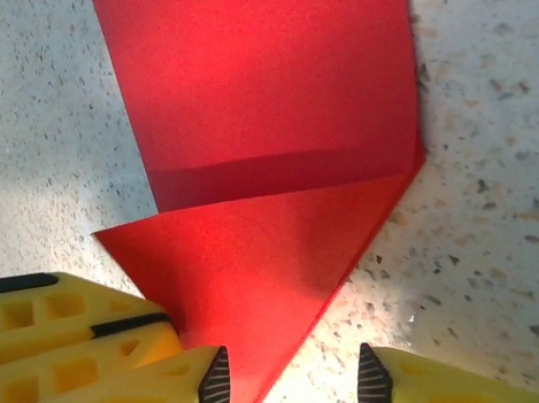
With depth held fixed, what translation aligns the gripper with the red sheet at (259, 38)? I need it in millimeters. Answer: left 8mm, then up 60mm
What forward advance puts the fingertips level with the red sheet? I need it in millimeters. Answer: approx. 42mm
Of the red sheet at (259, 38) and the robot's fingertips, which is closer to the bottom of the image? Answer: the robot's fingertips
